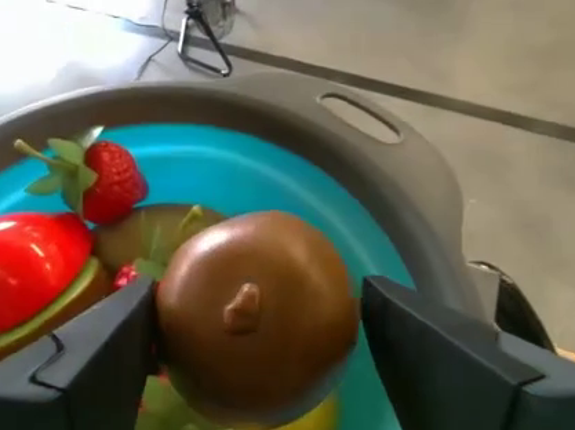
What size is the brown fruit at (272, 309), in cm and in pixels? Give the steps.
Real span ≈ 4.2 cm
Edge pixels: (162, 344), (351, 285)
Span in pixels = √((351 - 162)² + (344 - 285)²) = 198 px
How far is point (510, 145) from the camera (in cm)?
156.4
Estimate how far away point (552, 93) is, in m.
1.711
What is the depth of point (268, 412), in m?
0.089
